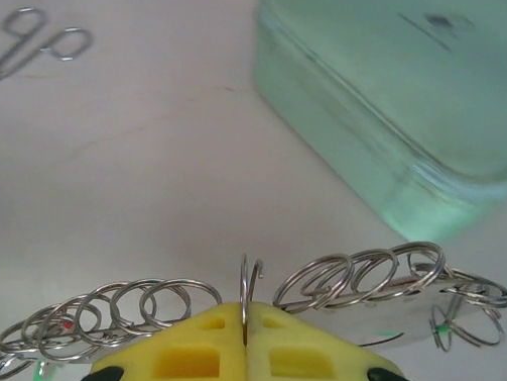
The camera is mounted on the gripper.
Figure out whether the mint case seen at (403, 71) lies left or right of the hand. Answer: right
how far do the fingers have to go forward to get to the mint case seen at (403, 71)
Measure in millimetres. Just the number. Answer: 230
